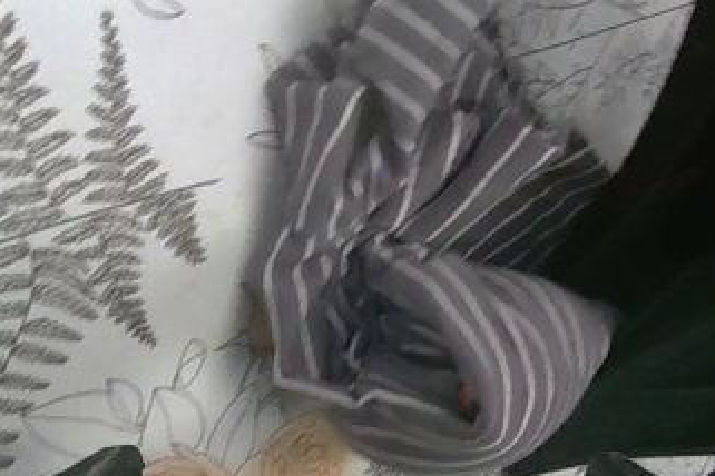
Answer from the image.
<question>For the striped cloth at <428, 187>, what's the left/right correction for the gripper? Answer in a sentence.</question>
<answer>The sideways correction needed to align the end effector with the striped cloth at <428, 187> is 1.4 centimetres to the right.</answer>
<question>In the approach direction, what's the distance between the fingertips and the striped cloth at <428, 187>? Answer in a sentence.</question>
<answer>In the pointing direction, the distance still to close between the jaws and the striped cloth at <428, 187> is 7.3 centimetres.</answer>
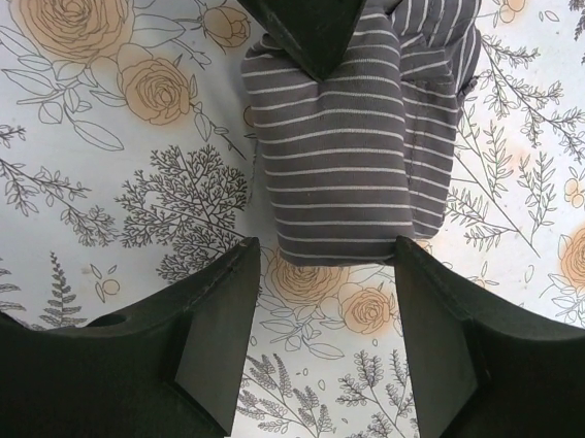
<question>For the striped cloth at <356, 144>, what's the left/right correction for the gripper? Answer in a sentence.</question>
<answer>The sideways correction needed to align the end effector with the striped cloth at <356, 144> is 1.1 centimetres to the right.</answer>
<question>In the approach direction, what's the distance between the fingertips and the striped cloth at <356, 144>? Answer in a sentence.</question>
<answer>In the pointing direction, the distance still to close between the jaws and the striped cloth at <356, 144> is 2.8 centimetres.</answer>
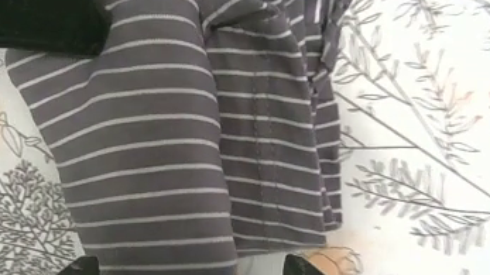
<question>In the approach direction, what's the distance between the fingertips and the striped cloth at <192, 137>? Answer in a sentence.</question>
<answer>In the pointing direction, the distance still to close between the jaws and the striped cloth at <192, 137> is 2.6 centimetres.</answer>
